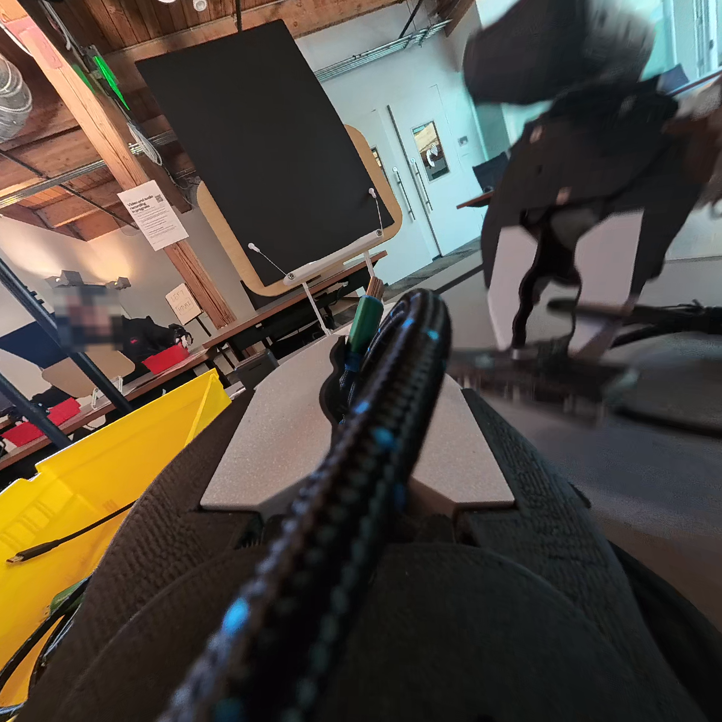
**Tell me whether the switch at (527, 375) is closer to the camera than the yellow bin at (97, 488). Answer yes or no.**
yes

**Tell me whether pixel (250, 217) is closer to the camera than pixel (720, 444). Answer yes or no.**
no

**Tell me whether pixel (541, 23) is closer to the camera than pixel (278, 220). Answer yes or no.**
yes

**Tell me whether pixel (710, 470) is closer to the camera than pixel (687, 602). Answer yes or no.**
no

